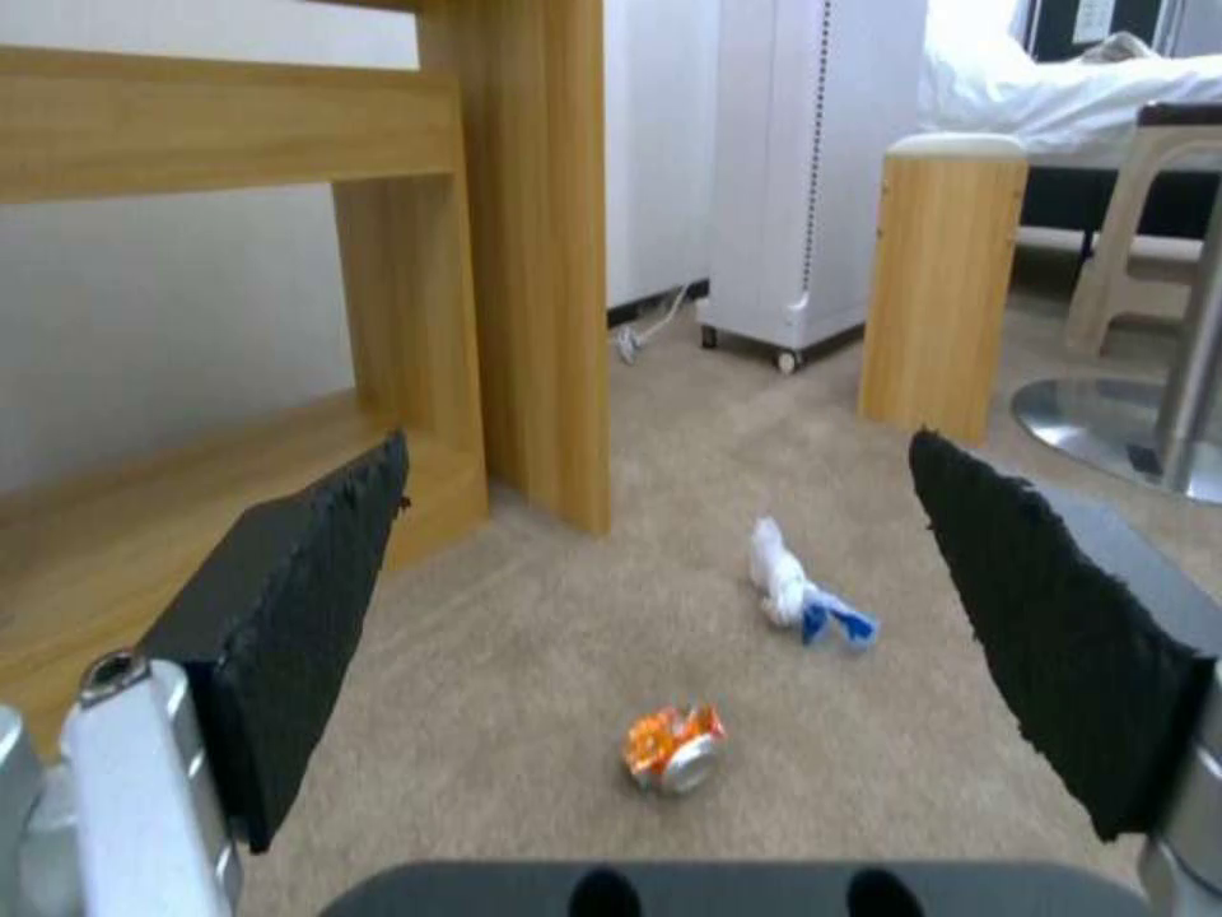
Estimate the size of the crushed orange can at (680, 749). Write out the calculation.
Actual span ≈ 8.9 cm
Opposite edges: (622, 751), (718, 748)
Apparent span = sqrt((718 - 622)^2 + (751 - 748)^2) = 96 px
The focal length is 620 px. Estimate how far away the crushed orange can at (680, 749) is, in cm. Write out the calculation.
Depth = focal length * actual span / apparent span = 620 * 8.9 / 96 = 57.5 cm
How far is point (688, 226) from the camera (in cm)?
203.5
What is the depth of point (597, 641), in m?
0.736
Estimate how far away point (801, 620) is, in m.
0.724
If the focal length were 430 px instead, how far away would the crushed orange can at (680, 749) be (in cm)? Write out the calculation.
Depth = focal length * actual span / apparent span = 430 * 8.9 / 96 = 39.9 cm
